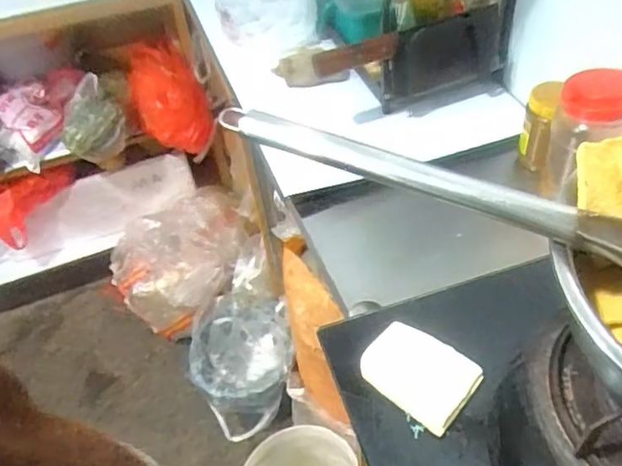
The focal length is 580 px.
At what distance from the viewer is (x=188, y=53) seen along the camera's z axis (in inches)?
50.43

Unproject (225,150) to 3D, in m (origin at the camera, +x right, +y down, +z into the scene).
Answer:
(-0.192, -0.189, 1.361)

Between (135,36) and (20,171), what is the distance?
1.240 feet

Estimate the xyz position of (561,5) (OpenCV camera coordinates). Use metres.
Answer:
(0.387, -0.353, 0.866)

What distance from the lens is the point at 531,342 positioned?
0.471 m

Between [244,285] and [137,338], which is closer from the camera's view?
[244,285]

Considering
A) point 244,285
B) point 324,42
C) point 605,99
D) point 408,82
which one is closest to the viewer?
point 605,99

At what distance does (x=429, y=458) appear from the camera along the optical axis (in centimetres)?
42.2

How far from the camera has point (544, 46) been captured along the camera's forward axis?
94.3 cm

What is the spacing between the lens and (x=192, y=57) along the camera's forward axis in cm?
127.6

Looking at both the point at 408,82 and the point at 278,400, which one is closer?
the point at 408,82

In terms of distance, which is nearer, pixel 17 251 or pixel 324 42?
pixel 324 42

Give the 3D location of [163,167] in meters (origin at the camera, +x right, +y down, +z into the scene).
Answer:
(-0.355, -0.159, 1.473)

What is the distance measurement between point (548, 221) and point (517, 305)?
0.528 feet

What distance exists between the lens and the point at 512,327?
48.3cm

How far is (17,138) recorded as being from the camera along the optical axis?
4.296 ft

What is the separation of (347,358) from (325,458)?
81.3 cm

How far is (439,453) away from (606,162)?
0.240 metres

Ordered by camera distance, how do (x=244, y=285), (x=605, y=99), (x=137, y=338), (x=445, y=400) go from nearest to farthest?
(x=445, y=400)
(x=605, y=99)
(x=244, y=285)
(x=137, y=338)

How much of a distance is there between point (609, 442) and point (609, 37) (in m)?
0.821

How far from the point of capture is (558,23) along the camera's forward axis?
90.4 cm

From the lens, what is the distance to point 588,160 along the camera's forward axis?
37.9 cm

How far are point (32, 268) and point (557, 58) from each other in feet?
3.971
